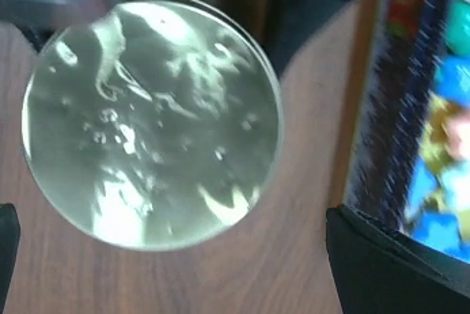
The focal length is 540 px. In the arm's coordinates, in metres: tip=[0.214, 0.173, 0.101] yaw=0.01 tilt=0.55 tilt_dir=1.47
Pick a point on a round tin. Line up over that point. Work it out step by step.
Round tin: pixel (152, 114)
Spot straight below the gripper: (164, 180)
Offset right in the picture ≈ -0.004 m
Offset up in the picture ≈ 0.022 m
Picture right, in the arm's axes = (cos(yaw), sin(yaw)) = (cos(0.01), sin(0.01)) = (1.000, 0.010)
Picture up, in the arm's axes = (-sin(yaw), cos(yaw)) = (-0.010, 1.000)
Move = offset right × picture right + offset up × picture up = -0.004 × (1.000, 0.010) + 0.022 × (-0.010, 1.000) = (-0.004, 0.022) m
New position = tip + move = (0.214, 0.173) + (-0.004, 0.022) = (0.210, 0.195) m
Length of the move = √((-0.004)² + 0.022²) = 0.022 m
Already lined up (within 0.02 m)? 0.022 ≥ 0.02, so no
